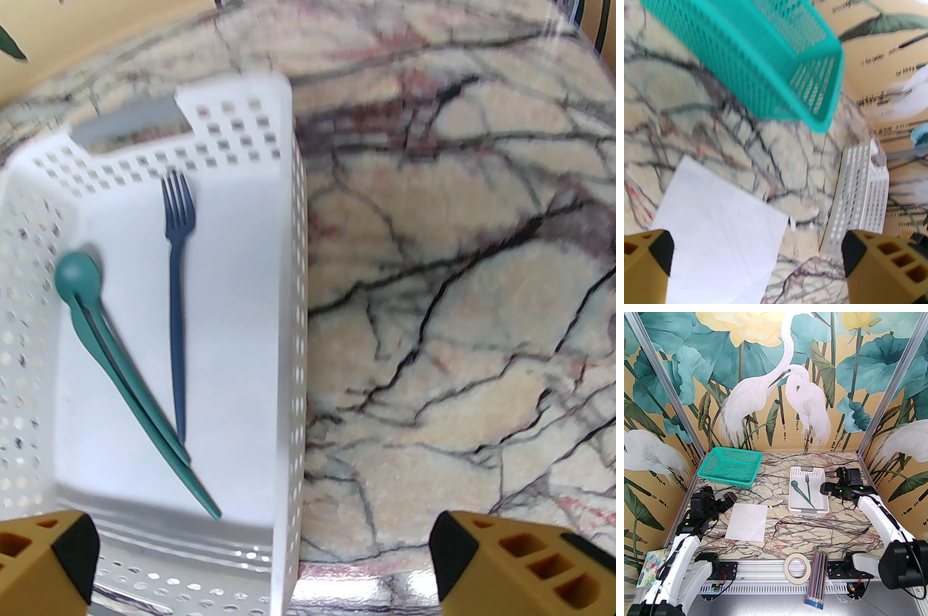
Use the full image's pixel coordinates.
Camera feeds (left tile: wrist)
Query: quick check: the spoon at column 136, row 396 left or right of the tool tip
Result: It's left for the spoon at column 136, row 396.
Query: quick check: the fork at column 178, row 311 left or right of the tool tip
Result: It's left for the fork at column 178, row 311.
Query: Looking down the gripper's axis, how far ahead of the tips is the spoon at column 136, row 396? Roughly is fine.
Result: I'd say 5 inches.
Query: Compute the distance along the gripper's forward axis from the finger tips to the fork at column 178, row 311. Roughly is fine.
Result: 7 inches.
